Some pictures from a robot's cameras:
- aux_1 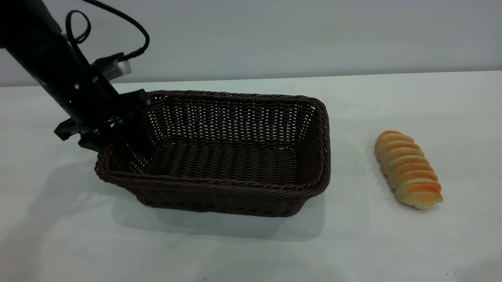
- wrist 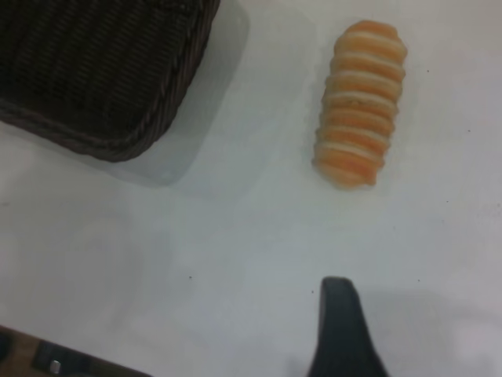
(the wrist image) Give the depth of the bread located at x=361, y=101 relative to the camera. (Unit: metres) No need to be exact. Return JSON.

{"estimate_m": 0.39}

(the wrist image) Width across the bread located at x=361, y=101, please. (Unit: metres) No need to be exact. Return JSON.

{"estimate_m": 0.06}

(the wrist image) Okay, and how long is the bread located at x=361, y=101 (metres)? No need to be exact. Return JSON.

{"estimate_m": 0.15}

